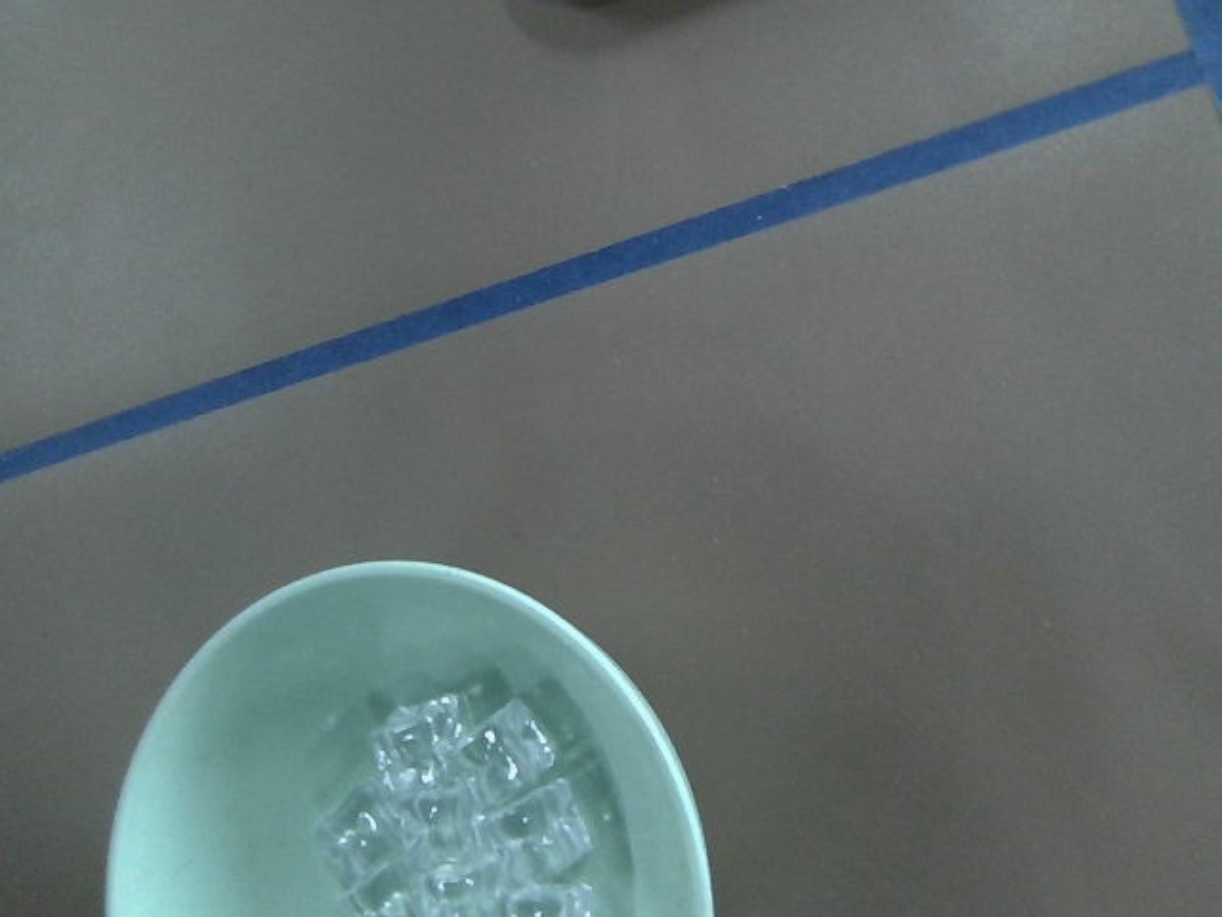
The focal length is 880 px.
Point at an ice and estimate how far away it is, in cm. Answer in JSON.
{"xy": [506, 755], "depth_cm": 22.6}
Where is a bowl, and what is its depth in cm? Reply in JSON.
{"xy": [243, 740], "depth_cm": 21.8}
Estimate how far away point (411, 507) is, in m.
0.253
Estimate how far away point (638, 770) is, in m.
0.214
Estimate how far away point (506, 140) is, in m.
0.263
